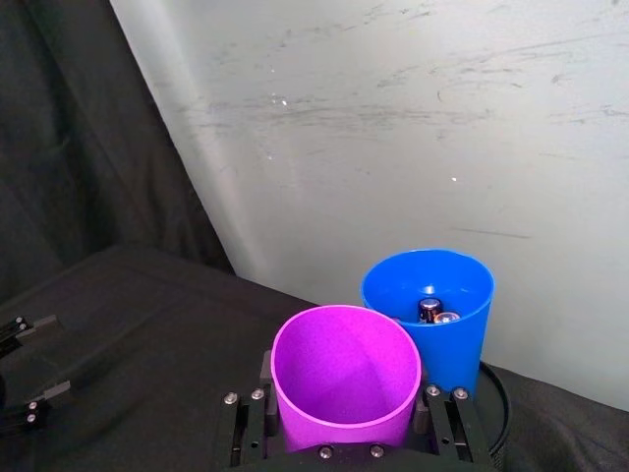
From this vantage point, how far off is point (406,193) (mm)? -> 673 millimeters
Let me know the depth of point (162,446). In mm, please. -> 354 millimeters
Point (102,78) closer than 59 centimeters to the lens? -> no
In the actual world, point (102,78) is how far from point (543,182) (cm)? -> 83.5 centimeters
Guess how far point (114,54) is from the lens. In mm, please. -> 780 millimeters
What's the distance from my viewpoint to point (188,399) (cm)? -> 39.5 centimeters
